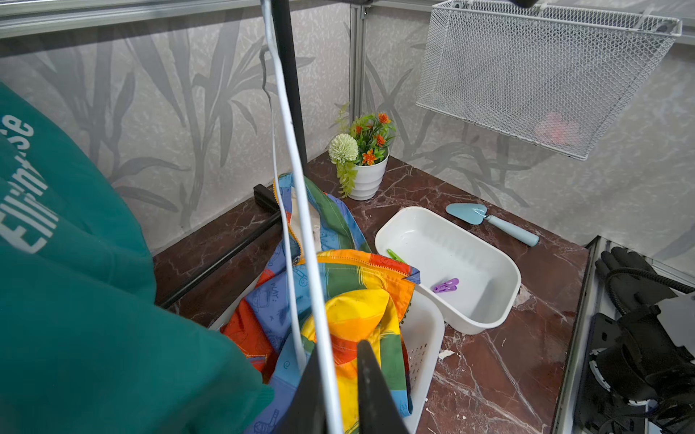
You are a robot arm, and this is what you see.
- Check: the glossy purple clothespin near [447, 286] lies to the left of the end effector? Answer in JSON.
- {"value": false}
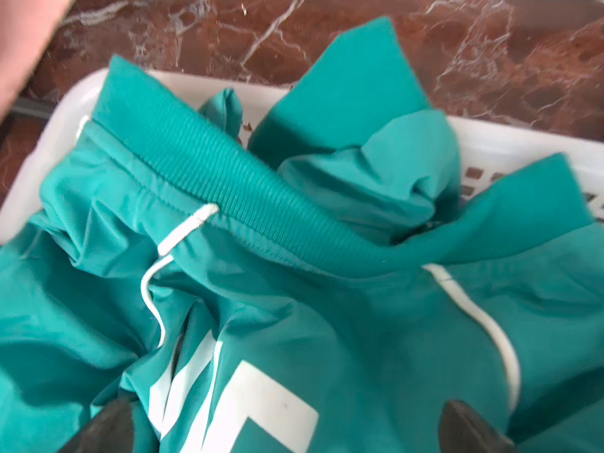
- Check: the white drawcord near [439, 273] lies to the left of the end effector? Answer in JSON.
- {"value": false}
